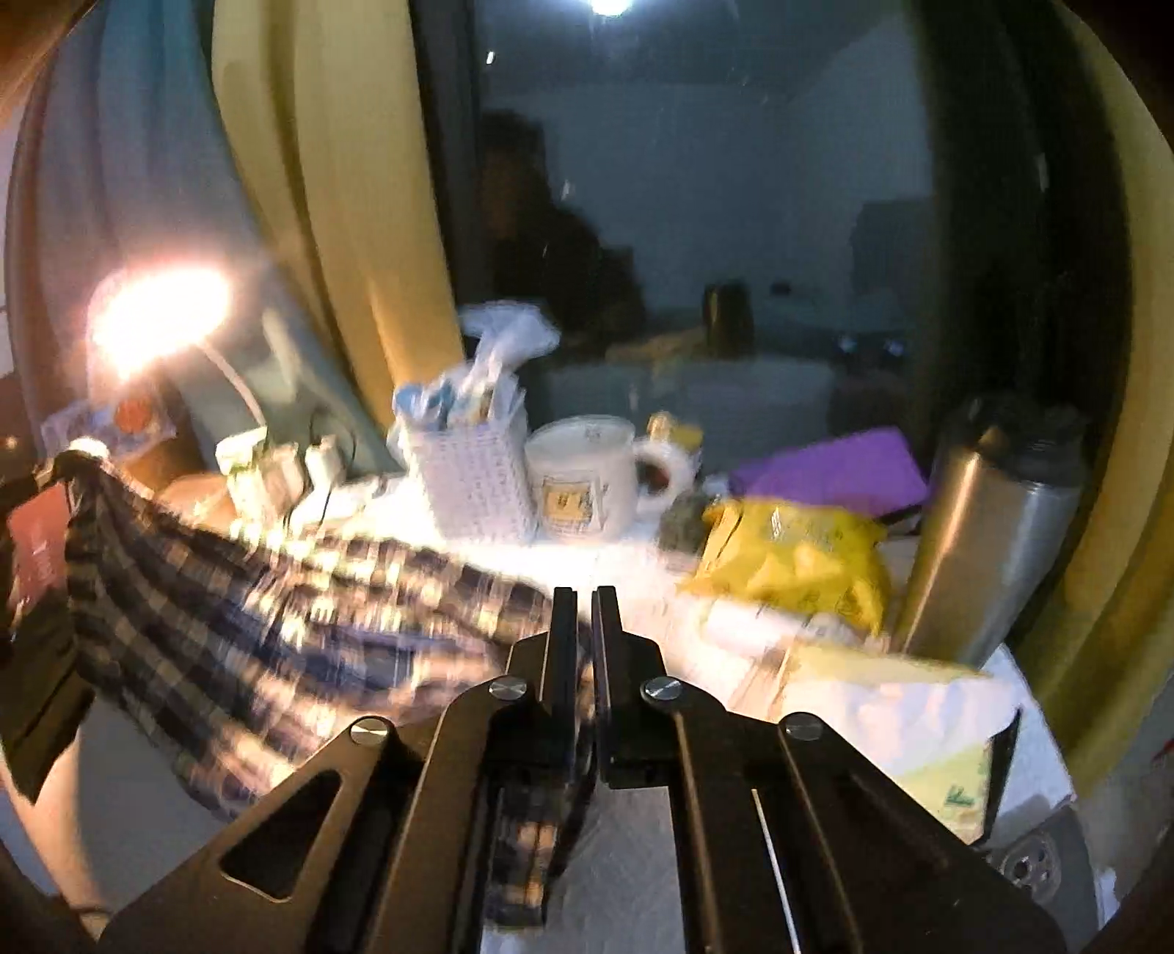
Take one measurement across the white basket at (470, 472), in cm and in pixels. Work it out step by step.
Physical size: about 9.2 cm
Edge pixels: (424, 494), (526, 470)
Apparent size = sqrt((526 - 424)^2 + (494 - 470)^2) = 105 px
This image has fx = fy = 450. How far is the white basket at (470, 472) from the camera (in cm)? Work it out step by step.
Depth = focal length * physical size / apparent size = 450 * 9.2 / 105 = 39.4 cm
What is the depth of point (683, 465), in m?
0.372
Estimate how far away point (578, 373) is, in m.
0.524
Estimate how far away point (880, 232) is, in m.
0.415
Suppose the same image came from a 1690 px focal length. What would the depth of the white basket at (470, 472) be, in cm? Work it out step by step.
Depth = focal length * physical size / apparent size = 1690 * 9.2 / 105 = 148.1 cm
